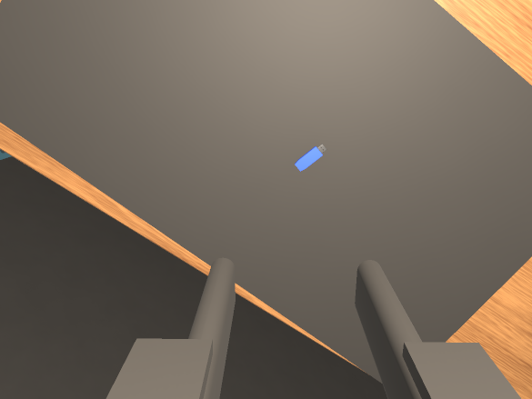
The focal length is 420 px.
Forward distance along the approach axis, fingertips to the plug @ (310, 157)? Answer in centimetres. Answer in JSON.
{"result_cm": 29.4}
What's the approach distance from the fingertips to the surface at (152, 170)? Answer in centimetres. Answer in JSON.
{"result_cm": 30.2}
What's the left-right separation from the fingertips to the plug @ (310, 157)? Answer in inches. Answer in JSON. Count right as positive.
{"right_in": 1.2}
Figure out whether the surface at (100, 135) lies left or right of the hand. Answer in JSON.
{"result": "left"}
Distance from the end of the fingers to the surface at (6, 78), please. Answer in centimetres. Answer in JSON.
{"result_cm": 42.4}
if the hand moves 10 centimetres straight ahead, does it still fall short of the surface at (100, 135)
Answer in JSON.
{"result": true}
